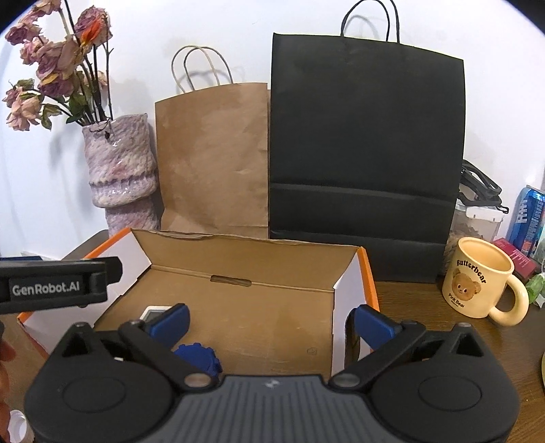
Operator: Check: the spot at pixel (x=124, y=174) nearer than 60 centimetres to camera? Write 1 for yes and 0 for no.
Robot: 1
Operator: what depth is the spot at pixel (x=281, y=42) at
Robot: Maybe 23.2 centimetres.
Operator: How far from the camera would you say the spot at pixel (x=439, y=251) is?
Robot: 30.3 centimetres or so.
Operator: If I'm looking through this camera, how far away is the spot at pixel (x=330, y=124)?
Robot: Approximately 26.8 centimetres.
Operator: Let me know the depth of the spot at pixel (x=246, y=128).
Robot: It's 33.1 centimetres away.
